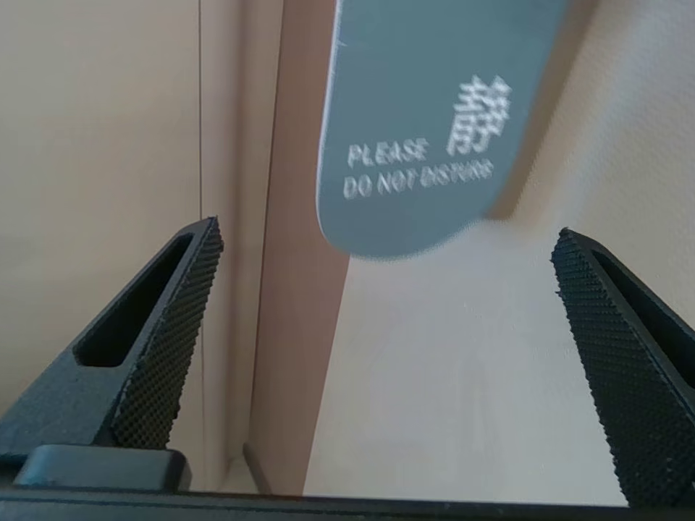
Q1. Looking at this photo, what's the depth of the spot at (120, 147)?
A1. ~0.495 metres.

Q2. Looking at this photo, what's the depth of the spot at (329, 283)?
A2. ~0.586 metres.

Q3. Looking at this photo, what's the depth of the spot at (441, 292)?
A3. ~0.295 metres.

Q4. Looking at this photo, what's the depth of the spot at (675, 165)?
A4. ~0.171 metres.

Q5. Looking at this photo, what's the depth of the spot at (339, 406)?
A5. ~0.449 metres.

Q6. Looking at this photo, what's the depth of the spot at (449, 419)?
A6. ~0.317 metres.

